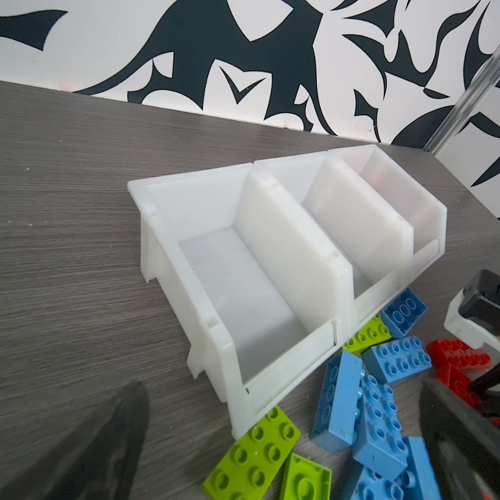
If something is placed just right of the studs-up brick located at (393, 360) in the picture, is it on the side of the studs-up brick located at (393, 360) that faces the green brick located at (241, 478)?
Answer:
No
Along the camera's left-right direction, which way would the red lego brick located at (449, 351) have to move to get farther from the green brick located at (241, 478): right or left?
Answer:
Right
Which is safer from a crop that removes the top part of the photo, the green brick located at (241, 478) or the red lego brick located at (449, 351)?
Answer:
The green brick
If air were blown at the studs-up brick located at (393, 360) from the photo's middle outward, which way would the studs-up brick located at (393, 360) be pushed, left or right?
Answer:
Right
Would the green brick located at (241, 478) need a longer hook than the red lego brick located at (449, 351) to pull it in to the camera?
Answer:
No
